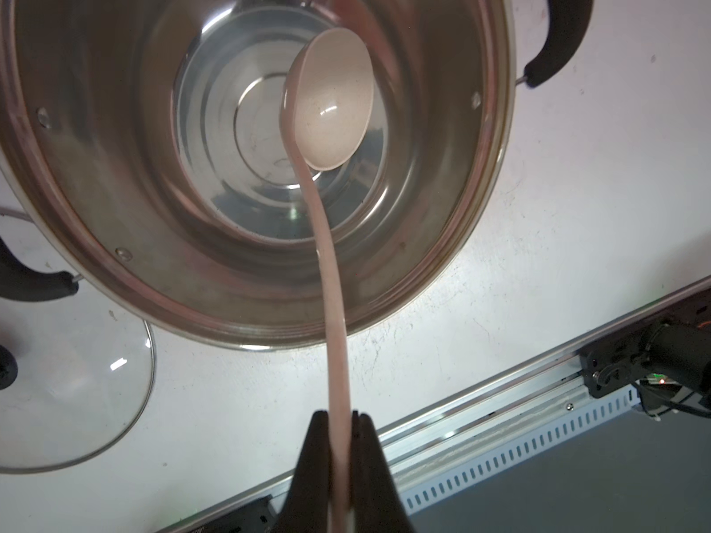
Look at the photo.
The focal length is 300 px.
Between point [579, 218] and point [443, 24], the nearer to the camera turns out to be point [443, 24].
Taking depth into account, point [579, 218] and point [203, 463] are forty-nine centimetres apart.
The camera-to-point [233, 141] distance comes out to twenty-five centimetres.
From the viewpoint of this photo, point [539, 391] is thirty-eight centimetres away.
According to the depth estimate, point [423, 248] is twenty-one centimetres from the camera.
